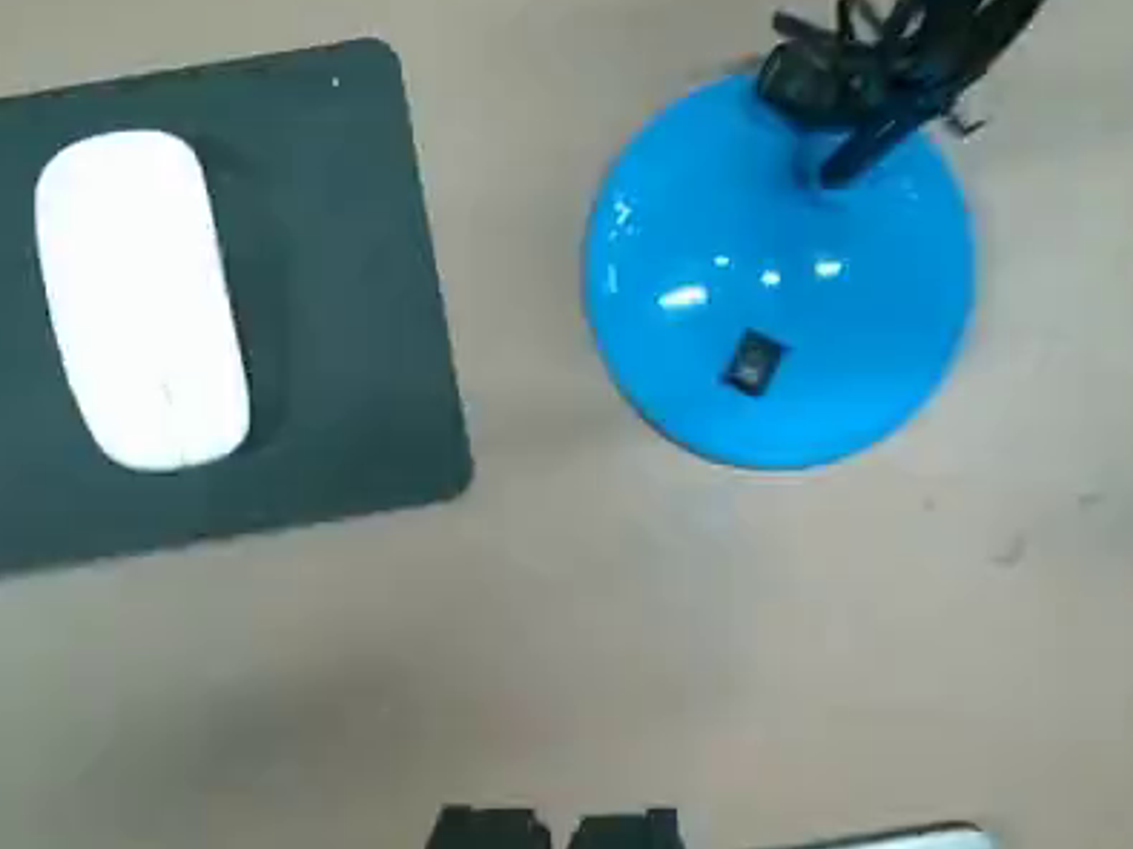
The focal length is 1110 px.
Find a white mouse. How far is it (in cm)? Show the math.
Location: (133, 268)
Opposite edges: (105, 136), (173, 468)
Size in pixels = √((173 − 105)² + (468 − 136)²) = 339 px
Physical size ≈ 11.0 cm
Depth = focal length × physical size ÷ size in pixels = 1110 × 11.0 ÷ 339 = 36.0 cm
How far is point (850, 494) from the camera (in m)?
0.401
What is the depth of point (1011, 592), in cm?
40.7
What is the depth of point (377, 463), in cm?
39.1
